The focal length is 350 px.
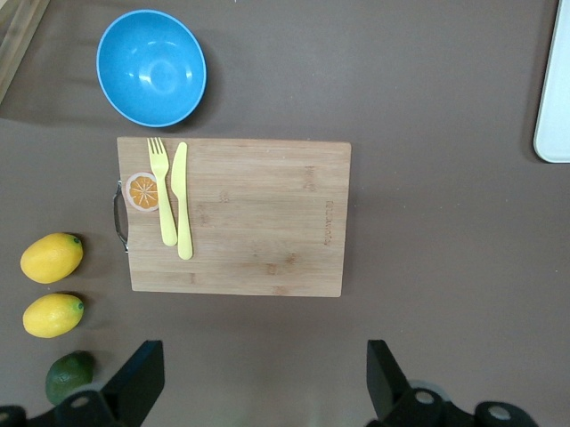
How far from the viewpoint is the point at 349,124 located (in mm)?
486

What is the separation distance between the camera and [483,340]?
1.875 ft

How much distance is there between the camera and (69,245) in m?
0.497

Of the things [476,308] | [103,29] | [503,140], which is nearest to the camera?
[103,29]

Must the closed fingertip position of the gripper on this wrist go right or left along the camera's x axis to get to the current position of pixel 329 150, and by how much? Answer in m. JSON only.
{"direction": "right", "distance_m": 0.068}

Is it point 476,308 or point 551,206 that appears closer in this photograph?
point 551,206

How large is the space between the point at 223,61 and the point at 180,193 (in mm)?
192

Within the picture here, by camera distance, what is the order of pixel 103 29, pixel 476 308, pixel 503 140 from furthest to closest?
pixel 476 308
pixel 503 140
pixel 103 29

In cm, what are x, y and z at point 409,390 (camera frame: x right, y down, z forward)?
(4.0, 5.6, 11.2)

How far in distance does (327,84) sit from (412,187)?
193 mm

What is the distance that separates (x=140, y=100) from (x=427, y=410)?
1.559 ft

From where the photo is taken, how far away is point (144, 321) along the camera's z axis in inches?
22.29

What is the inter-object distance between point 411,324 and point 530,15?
1.540 ft

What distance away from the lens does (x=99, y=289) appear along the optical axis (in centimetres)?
55.2

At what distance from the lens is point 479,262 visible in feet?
1.763

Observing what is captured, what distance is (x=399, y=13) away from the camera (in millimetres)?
450

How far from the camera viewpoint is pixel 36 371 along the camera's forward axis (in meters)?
0.592

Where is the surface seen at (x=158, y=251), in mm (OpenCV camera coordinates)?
(-196, 52, 523)

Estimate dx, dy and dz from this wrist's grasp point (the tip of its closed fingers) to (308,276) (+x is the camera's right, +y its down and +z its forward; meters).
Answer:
(0.042, 0.028, 0.367)

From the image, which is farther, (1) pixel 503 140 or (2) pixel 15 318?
(2) pixel 15 318

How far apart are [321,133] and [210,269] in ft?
0.863

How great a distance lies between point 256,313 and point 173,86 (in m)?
0.362

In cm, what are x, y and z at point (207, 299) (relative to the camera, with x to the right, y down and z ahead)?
(-13.0, 13.2, 55.5)

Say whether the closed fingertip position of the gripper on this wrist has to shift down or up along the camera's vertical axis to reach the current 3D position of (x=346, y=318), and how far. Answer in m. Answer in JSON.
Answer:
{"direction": "down", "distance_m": 0.102}

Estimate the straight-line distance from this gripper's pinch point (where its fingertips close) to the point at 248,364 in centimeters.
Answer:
46.5

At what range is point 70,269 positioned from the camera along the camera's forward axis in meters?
0.505

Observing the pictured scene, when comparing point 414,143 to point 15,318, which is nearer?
point 414,143
